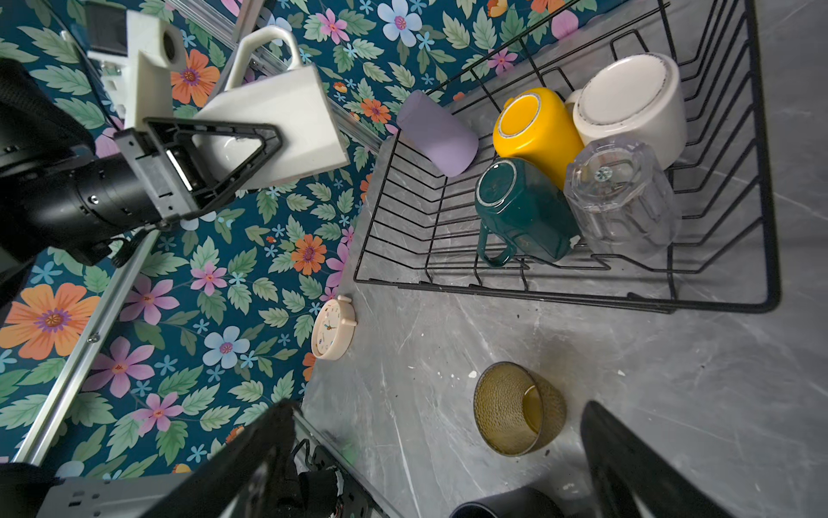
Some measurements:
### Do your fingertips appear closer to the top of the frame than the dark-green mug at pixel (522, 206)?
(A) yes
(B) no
(B)

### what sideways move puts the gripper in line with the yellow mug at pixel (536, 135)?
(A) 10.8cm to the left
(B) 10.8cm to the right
(B)

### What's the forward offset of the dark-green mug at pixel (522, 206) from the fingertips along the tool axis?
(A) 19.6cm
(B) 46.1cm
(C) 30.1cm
(A)

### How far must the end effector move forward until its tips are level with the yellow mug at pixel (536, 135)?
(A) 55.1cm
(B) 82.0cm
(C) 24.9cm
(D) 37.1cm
(C)

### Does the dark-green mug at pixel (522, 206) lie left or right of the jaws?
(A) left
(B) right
(B)

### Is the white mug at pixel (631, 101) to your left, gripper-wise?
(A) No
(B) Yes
(A)

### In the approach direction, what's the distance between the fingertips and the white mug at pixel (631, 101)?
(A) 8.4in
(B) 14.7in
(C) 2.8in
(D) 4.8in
(A)

